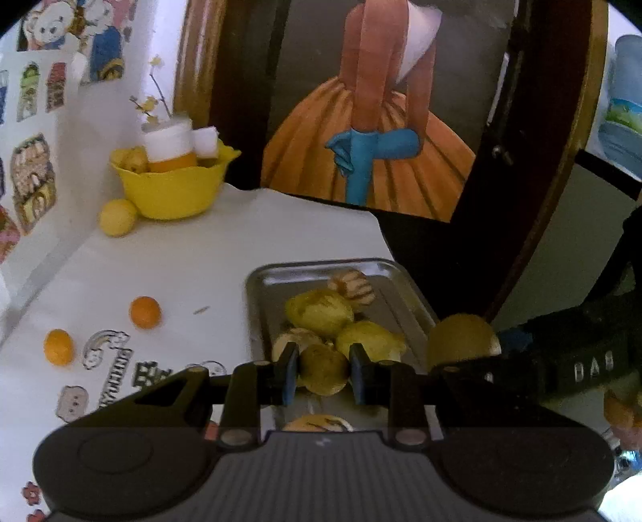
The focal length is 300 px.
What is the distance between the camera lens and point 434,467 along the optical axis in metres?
0.045

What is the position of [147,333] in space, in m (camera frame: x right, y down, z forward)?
(-0.175, 0.055, 0.257)

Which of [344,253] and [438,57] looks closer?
[344,253]

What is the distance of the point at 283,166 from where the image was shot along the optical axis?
0.757m

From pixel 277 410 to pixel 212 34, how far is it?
0.581 metres

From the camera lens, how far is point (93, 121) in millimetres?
290

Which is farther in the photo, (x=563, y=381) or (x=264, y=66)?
(x=264, y=66)

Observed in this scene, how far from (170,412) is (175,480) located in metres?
0.027

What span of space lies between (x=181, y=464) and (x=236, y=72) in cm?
77.1

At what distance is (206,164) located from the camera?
467mm

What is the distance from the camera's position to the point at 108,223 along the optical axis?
1.121ft

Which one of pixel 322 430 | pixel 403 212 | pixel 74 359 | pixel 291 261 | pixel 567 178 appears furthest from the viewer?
pixel 403 212

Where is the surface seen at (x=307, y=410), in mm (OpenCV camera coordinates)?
(-13, 111, 232)

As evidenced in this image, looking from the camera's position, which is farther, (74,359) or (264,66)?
(264,66)

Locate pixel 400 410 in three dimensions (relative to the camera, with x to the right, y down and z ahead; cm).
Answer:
(2.1, 3.5, 7.2)

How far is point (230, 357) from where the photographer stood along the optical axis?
260 millimetres

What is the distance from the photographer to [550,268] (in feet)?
1.978

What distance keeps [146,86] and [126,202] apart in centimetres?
22.2

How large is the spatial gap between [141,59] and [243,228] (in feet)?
1.267

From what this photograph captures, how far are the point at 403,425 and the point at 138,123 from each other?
1.978 ft

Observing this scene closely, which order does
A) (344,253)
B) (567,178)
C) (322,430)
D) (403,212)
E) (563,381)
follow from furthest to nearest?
1. (403,212)
2. (567,178)
3. (344,253)
4. (322,430)
5. (563,381)

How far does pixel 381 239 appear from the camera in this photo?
507 millimetres

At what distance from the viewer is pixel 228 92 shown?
56.8 centimetres
